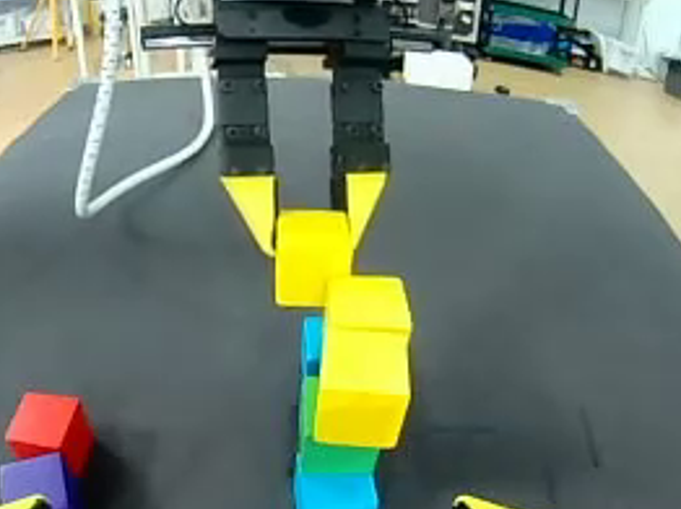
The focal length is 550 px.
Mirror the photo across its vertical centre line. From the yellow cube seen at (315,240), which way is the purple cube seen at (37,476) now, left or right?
Right.
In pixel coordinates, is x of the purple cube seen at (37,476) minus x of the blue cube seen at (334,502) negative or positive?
Negative.
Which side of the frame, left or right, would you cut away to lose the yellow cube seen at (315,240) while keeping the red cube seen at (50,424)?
Right.
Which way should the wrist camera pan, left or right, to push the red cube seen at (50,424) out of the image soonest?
Right.
